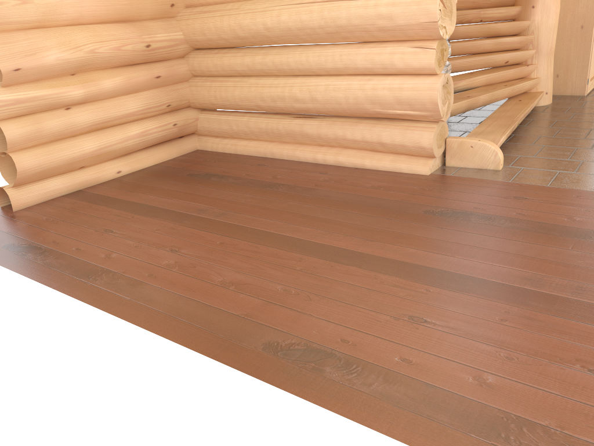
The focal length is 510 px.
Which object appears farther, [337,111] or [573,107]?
[573,107]

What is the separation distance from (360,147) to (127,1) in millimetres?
2878

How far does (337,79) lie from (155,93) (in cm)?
218

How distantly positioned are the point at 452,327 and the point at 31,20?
4.49 meters

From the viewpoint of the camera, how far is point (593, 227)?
3.44m

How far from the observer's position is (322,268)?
10.6 feet

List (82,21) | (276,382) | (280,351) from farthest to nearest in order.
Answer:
(82,21) → (280,351) → (276,382)

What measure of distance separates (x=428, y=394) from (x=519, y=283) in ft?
3.55

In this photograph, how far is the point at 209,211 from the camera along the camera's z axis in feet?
14.4

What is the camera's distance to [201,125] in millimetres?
6362

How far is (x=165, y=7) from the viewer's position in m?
5.78

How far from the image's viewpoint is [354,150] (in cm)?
522

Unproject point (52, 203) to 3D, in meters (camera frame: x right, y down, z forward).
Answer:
(-2.35, -0.19, 4.95)

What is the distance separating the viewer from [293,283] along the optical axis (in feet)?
10.1

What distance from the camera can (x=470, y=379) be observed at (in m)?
2.19

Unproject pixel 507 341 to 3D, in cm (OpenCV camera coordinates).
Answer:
(98, 55, 240)

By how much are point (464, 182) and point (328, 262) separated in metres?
1.82

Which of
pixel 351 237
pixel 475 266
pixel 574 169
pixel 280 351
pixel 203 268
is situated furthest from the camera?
pixel 574 169

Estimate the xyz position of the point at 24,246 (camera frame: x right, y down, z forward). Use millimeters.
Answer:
(-2124, 183, 4003)

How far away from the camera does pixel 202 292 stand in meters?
3.08

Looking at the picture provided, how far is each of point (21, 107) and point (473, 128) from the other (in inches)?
192

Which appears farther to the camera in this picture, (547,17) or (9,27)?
(547,17)

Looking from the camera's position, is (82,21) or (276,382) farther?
(82,21)
